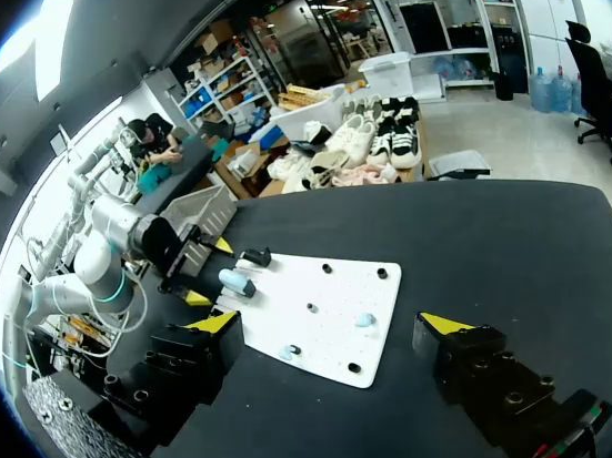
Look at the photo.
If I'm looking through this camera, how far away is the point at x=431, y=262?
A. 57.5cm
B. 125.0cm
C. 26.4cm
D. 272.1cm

C

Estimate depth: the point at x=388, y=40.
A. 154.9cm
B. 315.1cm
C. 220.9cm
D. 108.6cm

C

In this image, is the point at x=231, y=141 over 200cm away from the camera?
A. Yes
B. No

A

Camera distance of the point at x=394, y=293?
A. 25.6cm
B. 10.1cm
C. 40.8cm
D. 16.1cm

A

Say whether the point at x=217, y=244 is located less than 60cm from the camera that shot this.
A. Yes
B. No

A

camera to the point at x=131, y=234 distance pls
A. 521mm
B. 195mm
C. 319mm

C

